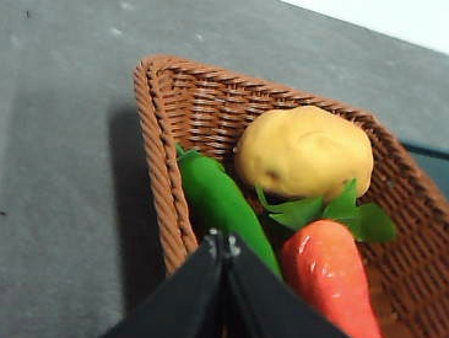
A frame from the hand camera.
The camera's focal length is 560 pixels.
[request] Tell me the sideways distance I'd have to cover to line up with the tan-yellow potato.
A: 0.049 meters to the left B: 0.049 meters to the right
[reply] B: 0.049 meters to the right
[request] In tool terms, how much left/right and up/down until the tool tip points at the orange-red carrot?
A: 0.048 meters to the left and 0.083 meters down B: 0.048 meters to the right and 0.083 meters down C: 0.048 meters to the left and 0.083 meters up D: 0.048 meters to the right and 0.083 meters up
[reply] B: 0.048 meters to the right and 0.083 meters down
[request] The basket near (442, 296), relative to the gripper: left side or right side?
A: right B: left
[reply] A: right
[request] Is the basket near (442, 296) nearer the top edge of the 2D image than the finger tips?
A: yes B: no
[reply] B: no
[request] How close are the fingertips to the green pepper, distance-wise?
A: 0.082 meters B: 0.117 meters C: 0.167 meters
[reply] C: 0.167 meters
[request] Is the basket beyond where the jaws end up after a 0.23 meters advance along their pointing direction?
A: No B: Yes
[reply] A: No
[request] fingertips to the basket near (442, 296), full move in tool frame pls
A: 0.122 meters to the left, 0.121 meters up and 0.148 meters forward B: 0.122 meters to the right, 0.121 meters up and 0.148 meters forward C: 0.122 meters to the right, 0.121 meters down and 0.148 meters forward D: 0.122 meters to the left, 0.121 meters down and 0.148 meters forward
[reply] C: 0.122 meters to the right, 0.121 meters down and 0.148 meters forward
